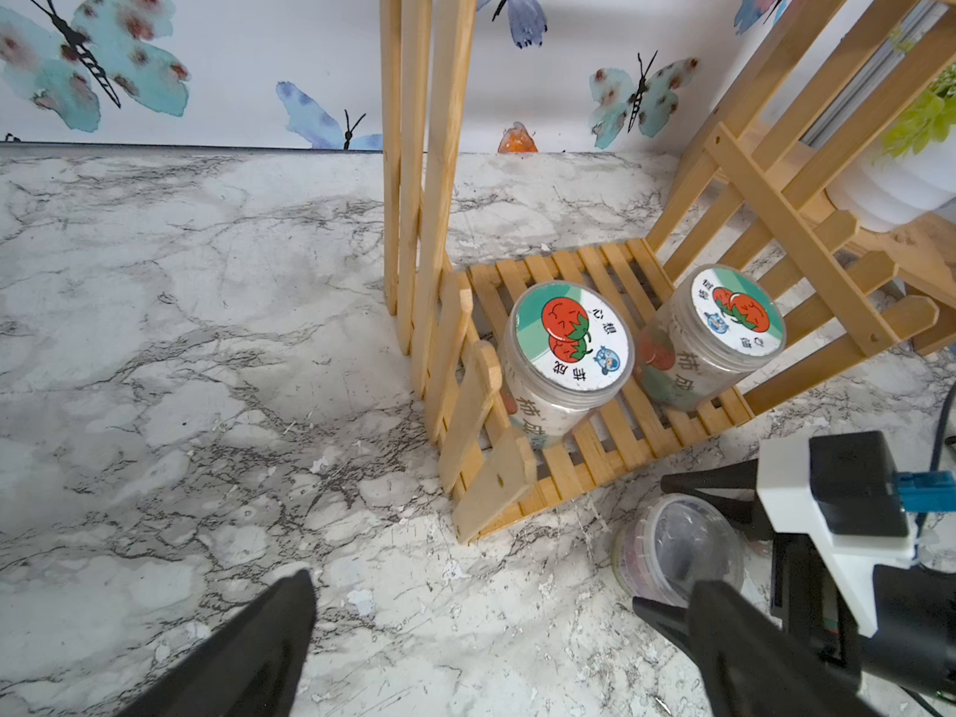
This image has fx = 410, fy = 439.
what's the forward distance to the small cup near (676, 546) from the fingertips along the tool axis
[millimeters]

~120 mm.

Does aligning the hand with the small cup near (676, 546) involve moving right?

Yes.

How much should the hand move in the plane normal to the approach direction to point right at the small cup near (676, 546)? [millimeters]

Right 112 mm, down 123 mm.

